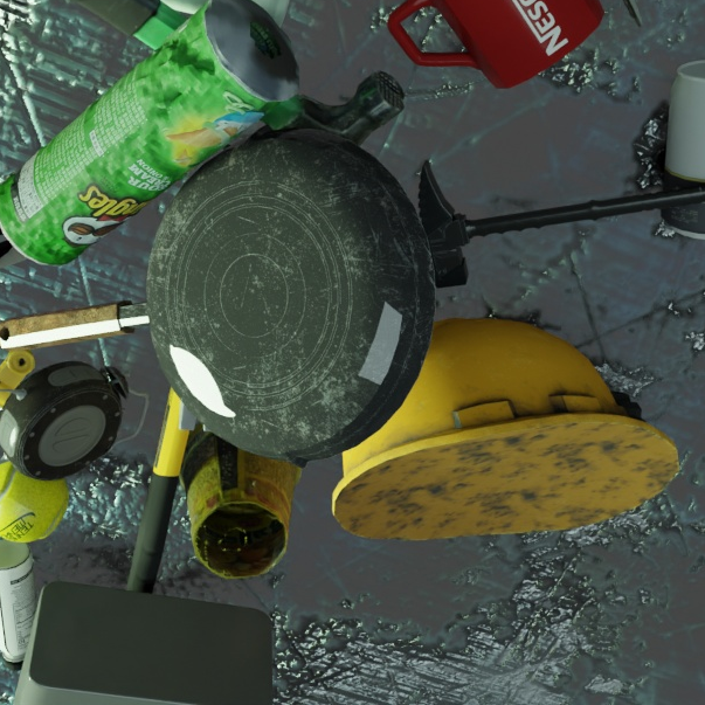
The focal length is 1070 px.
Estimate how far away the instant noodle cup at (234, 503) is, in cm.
81.1
